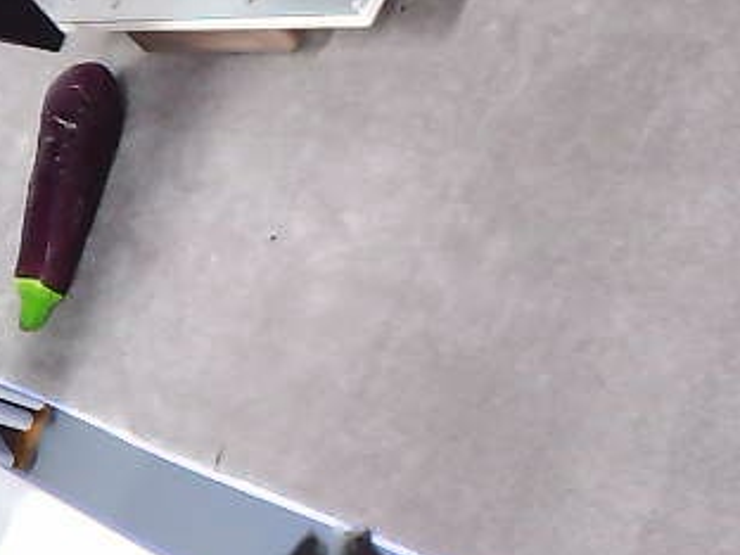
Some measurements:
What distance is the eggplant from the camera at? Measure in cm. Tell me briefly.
From the viewpoint of this photo, the eggplant is 64.0 centimeters away.
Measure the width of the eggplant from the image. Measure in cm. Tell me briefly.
In reality, the eggplant is 4.3 centimeters wide.
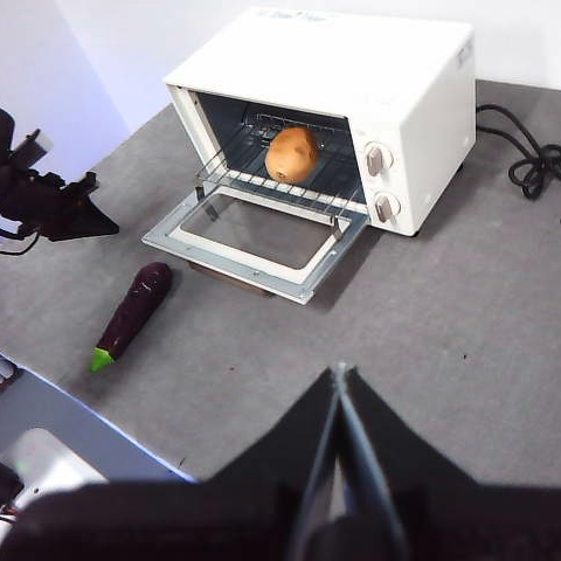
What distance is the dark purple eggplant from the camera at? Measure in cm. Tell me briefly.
From the viewpoint of this photo, the dark purple eggplant is 68.9 centimeters away.
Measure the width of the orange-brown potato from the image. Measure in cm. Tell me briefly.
In reality, the orange-brown potato is 6.4 centimeters wide.
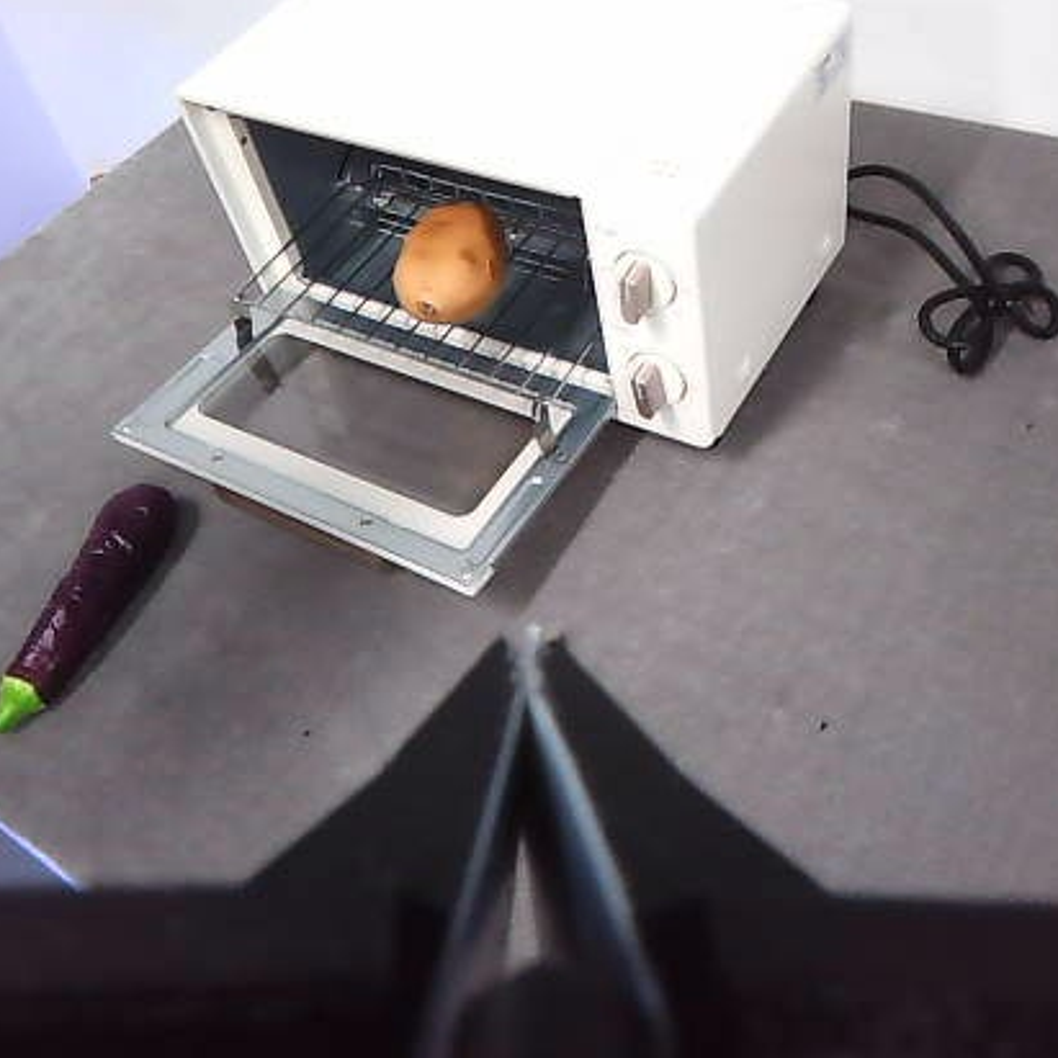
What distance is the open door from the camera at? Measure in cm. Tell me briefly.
From the viewpoint of this photo, the open door is 78.1 centimeters away.
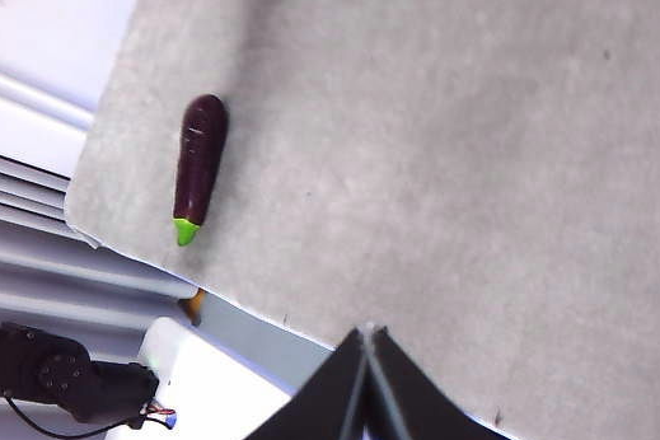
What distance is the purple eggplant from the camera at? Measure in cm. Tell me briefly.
From the viewpoint of this photo, the purple eggplant is 62.4 centimeters away.
